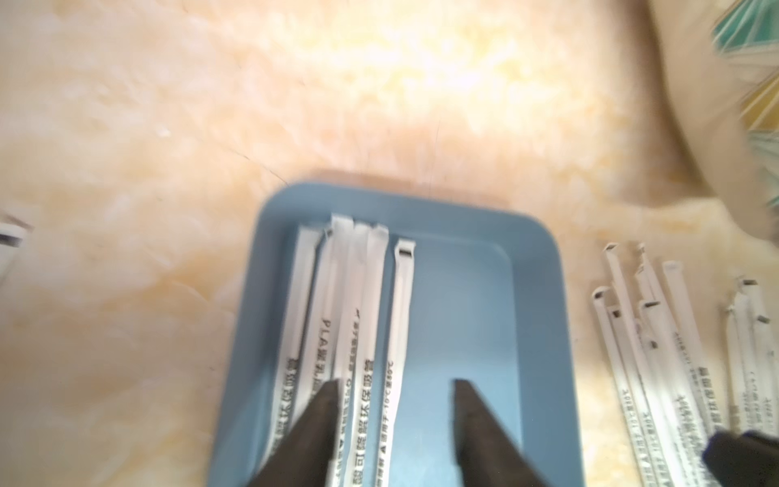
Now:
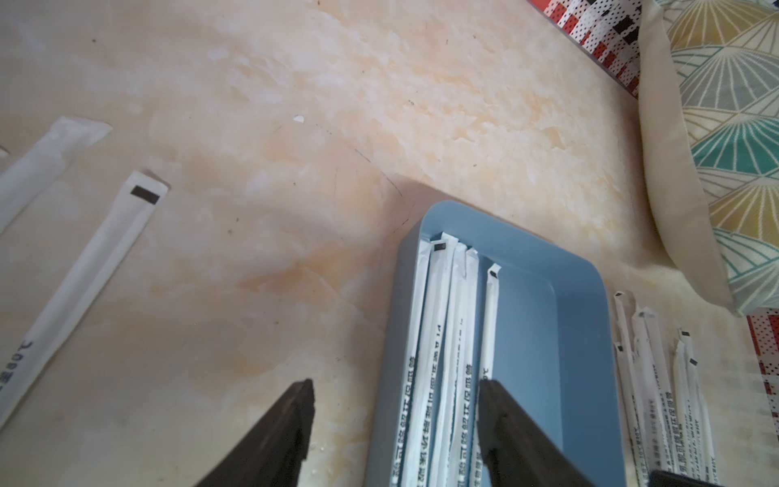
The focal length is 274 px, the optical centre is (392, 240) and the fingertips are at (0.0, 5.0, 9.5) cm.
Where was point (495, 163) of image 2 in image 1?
[419, 122]
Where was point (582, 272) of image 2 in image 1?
[526, 230]
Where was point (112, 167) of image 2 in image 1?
out of view
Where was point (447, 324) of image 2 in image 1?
[340, 317]
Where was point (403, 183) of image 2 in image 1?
[291, 171]
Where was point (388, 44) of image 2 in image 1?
[270, 26]
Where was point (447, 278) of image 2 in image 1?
[339, 266]
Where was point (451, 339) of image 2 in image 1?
[344, 334]
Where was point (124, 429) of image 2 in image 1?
out of view
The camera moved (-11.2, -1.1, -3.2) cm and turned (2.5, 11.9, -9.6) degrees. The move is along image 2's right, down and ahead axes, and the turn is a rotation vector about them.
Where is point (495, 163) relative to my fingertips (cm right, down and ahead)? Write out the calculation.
In image 1: (419, 122)
Lens distortion: small
Corrected for the turn = (419, 122) rotated by (-2.5, -11.9, 9.6) degrees = (380, 138)
Shift in x = 380 − 495 = -115 px
Pixels from centre = 380 − 392 = -12 px
Depth = (focal length × move right − pixels from centre × move ahead) / shift = (274 × (-11.2) − (-12) × (-3.2)) / (-115) = (-3068.8 − 38.4) / (-115) = -3107.2 / (-115) = 27.0 cm
Right of the camera ≈ 10.2 cm
Down from the camera ≈ -7.1 cm
From the fingertips = (right, down, depth) − fingertips = (10.2, -7.1, 27.0) − (0.0, 5.0, 9.5) = (10.2, -12.1, 17.5) cm
Would the fingertips close on that exact spot? no
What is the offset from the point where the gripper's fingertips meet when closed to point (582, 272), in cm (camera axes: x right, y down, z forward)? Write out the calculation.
In image 1: (526, 230)
Lens distortion: small
Corrected for the turn = (526, 230) rotated by (-2.5, -11.9, 9.6) degrees = (460, 259)
Shift in x = 460 − 582 = -122 px
Pixels from centre = 460 − 392 = 68 px
Depth = (focal length × move right − pixels from centre × move ahead) / shift = (274 × (-11.2) − 68 × (-3.2)) / (-122) = (-3068.8 − (-217.6)) / (-122) = -2851.2 / (-122) = 23.4 cm
Right of the camera = (x − centre x) × depth / focal length = (582 − 392) × 23.4 / 274 = 16.2 cm
Down from the camera = (y − centre y) × depth / focal length = (272 − 240) × 23.4 / 274 = 2.7 cm
From the fingertips = (right, down, depth) − fingertips = (16.2, 2.7, 23.4) − (0.0, 5.0, 9.5) = (16.2, -2.3, 13.9) cm
Would the fingertips close on that exact spot? no
